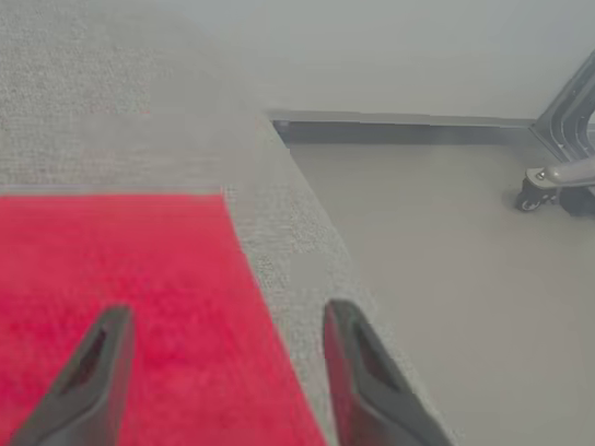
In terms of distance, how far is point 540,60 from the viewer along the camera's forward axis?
921mm

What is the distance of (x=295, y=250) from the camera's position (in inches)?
8.70

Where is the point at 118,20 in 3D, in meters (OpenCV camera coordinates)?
(-0.110, -0.124, 0.330)

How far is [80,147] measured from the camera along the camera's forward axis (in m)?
0.220

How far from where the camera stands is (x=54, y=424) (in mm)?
74

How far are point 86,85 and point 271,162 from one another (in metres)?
0.097

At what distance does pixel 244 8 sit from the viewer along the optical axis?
0.668 metres

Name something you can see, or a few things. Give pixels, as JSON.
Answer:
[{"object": "caster", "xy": [528, 196]}]

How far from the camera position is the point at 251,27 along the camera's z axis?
0.689m

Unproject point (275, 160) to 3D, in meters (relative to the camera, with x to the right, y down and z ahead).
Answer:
(-0.012, -0.031, 0.272)

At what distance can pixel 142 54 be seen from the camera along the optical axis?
304 millimetres

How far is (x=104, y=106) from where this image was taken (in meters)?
0.250
